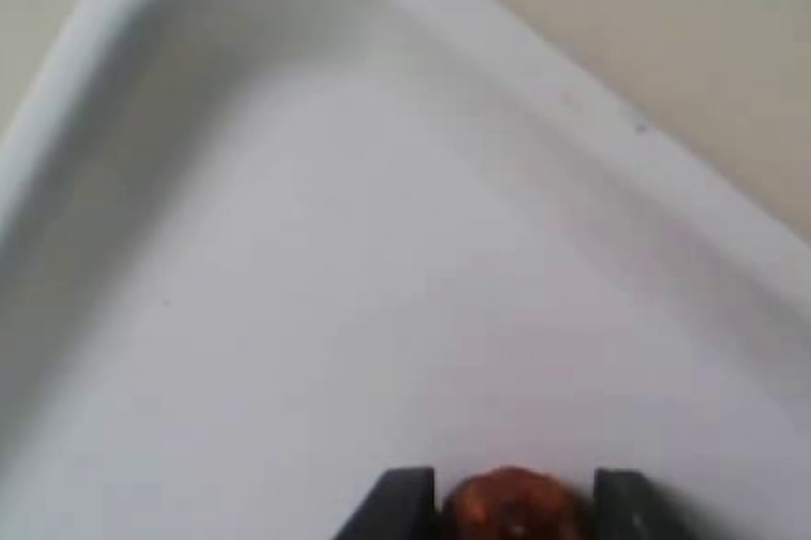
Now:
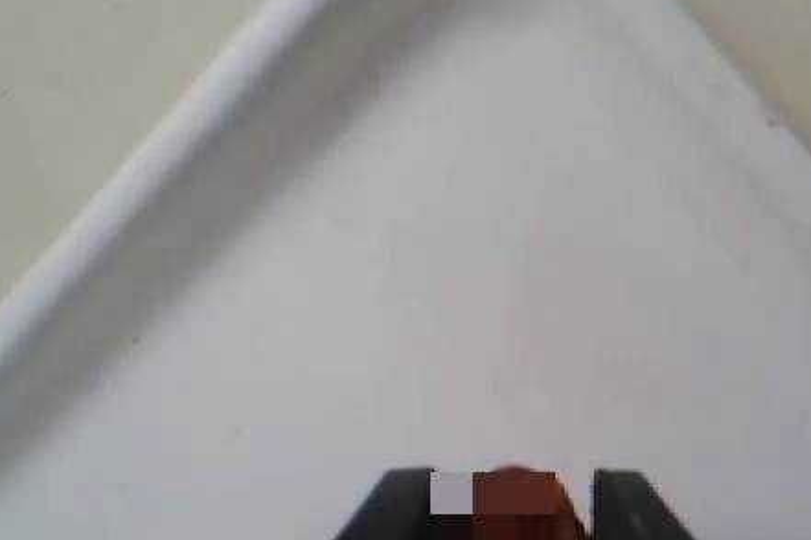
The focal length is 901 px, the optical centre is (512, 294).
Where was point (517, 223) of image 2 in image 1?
[452, 384]
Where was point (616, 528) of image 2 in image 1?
on the gripper
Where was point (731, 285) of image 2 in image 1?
[712, 435]
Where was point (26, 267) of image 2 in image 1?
out of view
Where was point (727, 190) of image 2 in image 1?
[692, 325]
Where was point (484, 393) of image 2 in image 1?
out of view
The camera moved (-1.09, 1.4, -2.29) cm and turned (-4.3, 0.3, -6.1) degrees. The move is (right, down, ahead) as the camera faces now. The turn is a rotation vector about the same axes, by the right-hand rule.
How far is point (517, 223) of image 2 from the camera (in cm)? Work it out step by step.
Match in image 1: (452, 384)
Lens distortion: small
With the camera's turn undone = (452, 384) rotated by (4.3, -0.3, 6.1) degrees = (442, 309)
Parallax in y = 309 - 223 = 86 px
Pixels from centre = 309 - 294 = 15 px
Depth = (focal length * move down - pixels from centre * move ahead) / parallax = (901 * 1.4 - 15 * (-2.29)) / 86 = (1261.4 - (-34.35)) / 86 = 1295.75 / 86 = 15.1 cm
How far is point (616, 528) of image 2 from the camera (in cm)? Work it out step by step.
Match in image 1: it moves with the camera, so can't triangulate
Depth ≈ 9.9 cm
